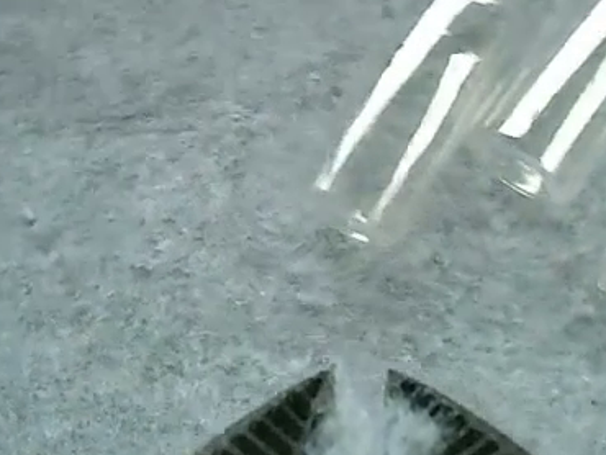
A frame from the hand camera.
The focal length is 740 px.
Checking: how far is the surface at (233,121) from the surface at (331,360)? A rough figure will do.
about 98 millimetres
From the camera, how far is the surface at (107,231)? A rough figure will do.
about 289 millimetres
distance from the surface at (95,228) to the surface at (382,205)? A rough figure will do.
about 110 millimetres
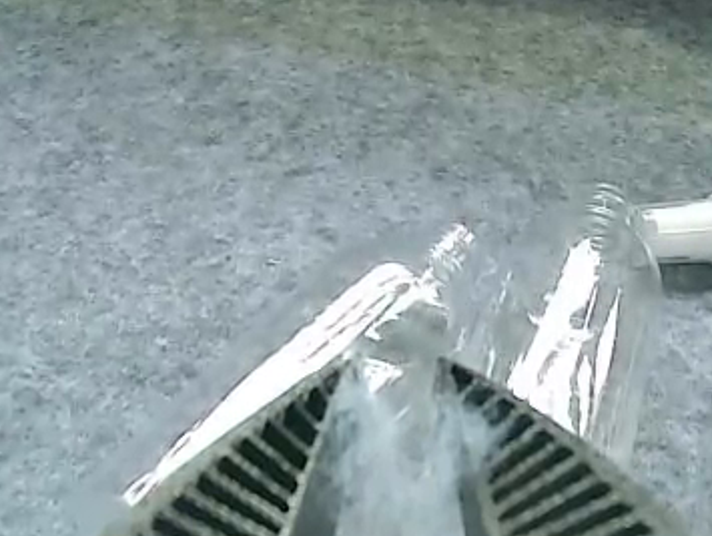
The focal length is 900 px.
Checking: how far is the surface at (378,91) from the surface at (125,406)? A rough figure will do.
about 144 millimetres
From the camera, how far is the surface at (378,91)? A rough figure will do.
about 314 millimetres
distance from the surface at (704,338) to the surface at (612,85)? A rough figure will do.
about 113 millimetres
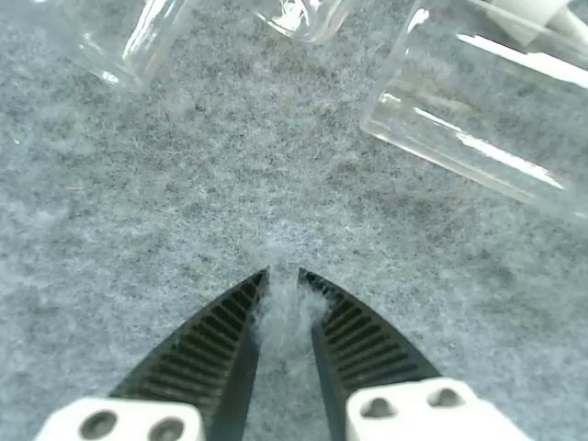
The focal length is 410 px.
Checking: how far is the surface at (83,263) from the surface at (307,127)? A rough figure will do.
about 87 millimetres
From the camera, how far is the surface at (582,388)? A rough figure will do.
about 128 millimetres
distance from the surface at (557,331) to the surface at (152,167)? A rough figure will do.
about 140 millimetres
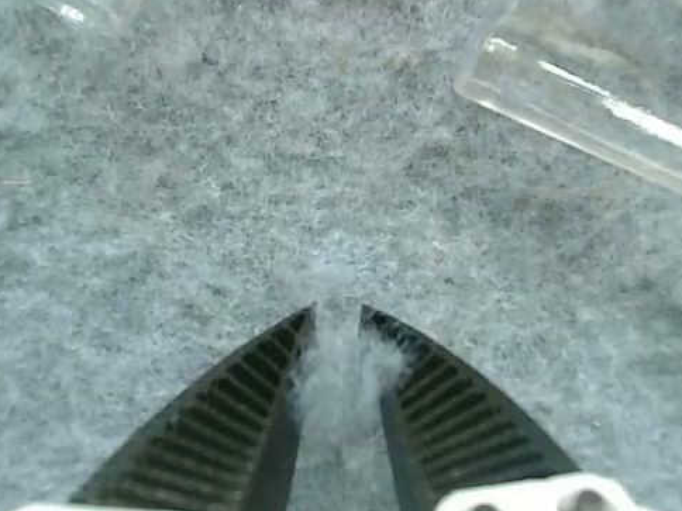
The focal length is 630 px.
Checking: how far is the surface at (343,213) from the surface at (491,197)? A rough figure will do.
about 32 millimetres
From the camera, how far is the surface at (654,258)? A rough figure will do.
about 131 millimetres
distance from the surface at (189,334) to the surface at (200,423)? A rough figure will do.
about 39 millimetres
